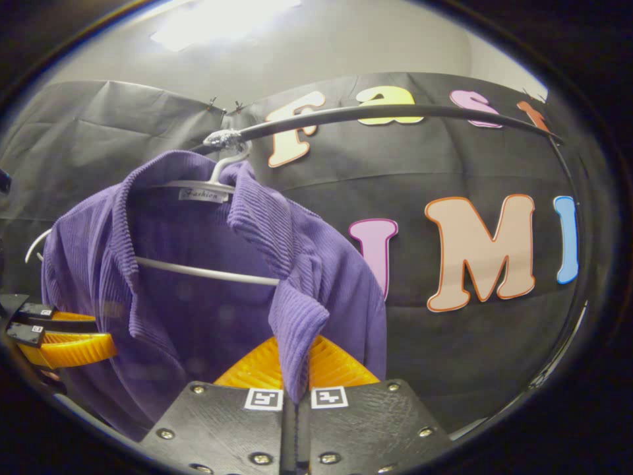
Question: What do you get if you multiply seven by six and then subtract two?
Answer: Forty

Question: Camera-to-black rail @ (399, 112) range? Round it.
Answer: 0.18 metres

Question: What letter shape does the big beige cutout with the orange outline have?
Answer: It is shaped like a capital letter M.

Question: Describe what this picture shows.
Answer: A purple corduroy garment hangs on a white hanger in front of a black backdrop with colourful letters, with a gripper's black and orange fingers at the bottom.

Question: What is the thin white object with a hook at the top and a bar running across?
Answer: It is a clothes hanger.

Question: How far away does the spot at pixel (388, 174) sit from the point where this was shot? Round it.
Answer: 0.52 metres

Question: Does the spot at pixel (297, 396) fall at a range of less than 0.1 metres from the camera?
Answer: Yep

